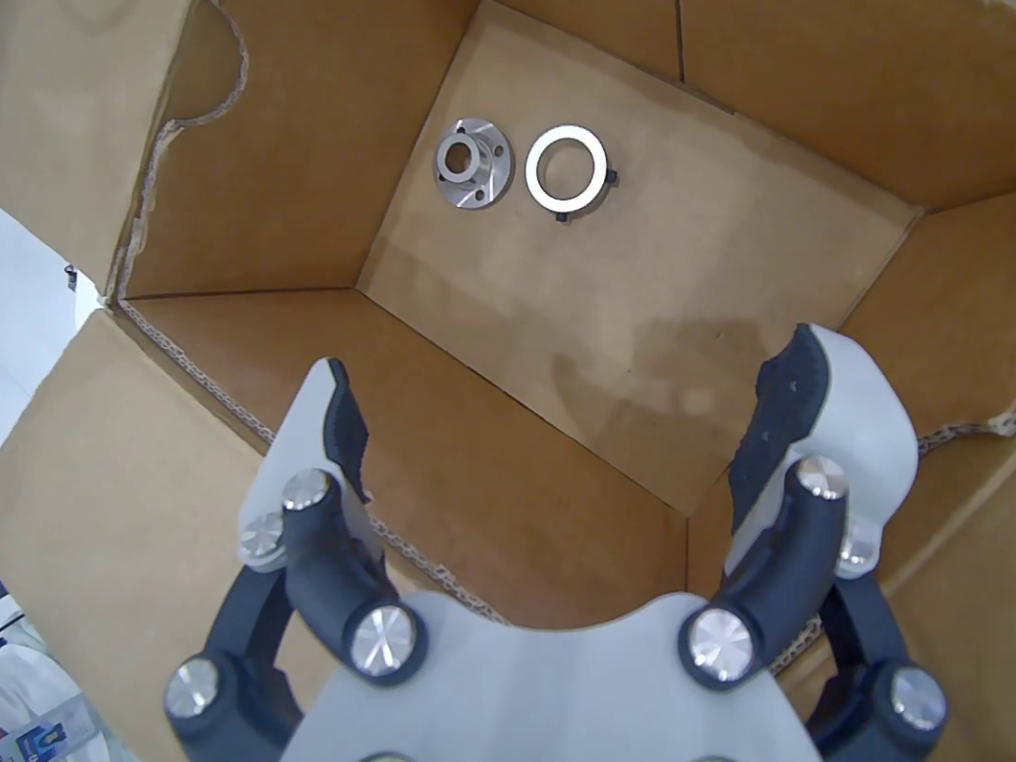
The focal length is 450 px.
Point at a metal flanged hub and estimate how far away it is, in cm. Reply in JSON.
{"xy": [471, 163], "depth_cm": 27.2}
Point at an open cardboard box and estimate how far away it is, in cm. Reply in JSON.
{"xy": [780, 32], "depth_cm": 15.6}
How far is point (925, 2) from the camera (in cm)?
10.7
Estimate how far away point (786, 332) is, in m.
0.251
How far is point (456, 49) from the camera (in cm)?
28.5
